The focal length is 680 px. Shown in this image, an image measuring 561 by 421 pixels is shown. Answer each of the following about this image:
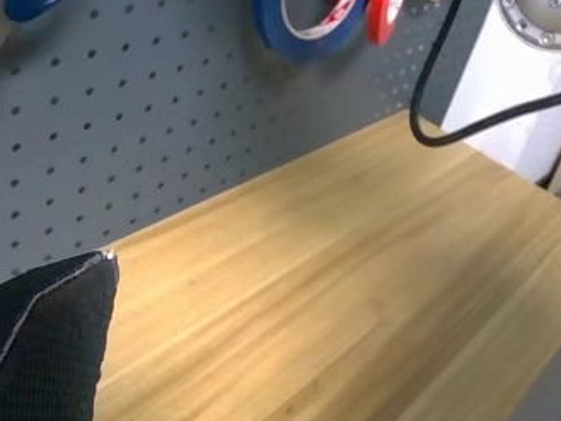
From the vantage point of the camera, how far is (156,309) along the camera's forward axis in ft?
1.48

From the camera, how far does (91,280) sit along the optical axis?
0.10 meters

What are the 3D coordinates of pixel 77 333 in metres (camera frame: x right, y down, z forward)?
(-0.027, 0.016, 0.088)

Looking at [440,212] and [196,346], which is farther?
[440,212]

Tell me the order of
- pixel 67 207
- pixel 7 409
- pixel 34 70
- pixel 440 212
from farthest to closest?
pixel 440 212 → pixel 67 207 → pixel 34 70 → pixel 7 409

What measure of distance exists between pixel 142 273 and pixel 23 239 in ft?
0.29

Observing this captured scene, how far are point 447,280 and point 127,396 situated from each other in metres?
0.28

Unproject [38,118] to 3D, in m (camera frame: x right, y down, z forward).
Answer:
(-0.135, -0.051, 0.373)

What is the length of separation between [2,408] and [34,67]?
31.6cm

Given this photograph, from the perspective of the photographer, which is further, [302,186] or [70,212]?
[302,186]

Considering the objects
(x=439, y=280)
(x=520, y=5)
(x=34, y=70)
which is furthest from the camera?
(x=439, y=280)

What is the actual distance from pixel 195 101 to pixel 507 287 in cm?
29.8

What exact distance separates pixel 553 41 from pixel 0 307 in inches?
10.96

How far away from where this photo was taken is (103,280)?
101 mm

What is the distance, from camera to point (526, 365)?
19.28 inches

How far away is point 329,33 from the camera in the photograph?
0.50m

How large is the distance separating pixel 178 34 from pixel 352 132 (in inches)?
12.29

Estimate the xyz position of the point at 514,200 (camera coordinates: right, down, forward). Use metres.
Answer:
(0.236, -0.010, 0.675)

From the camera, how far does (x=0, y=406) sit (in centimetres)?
6.6

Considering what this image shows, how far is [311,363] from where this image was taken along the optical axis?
1.461 ft

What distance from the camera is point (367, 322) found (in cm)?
48.7

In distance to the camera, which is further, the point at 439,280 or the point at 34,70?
the point at 439,280

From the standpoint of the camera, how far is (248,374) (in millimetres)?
427
